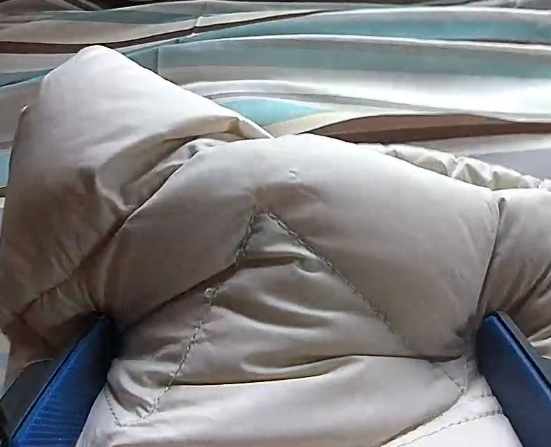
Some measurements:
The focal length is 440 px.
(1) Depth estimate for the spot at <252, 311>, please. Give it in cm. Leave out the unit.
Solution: 9.5
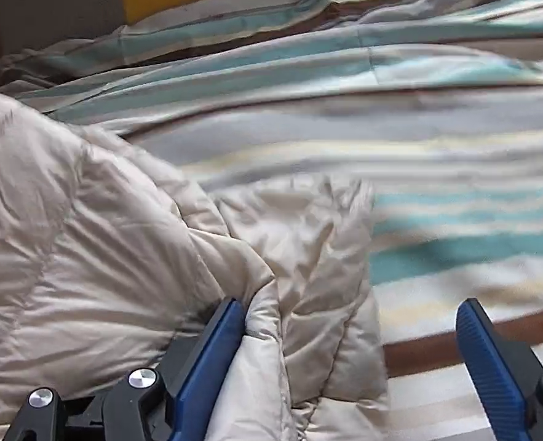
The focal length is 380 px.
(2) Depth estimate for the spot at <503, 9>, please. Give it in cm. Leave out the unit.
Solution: 46.3
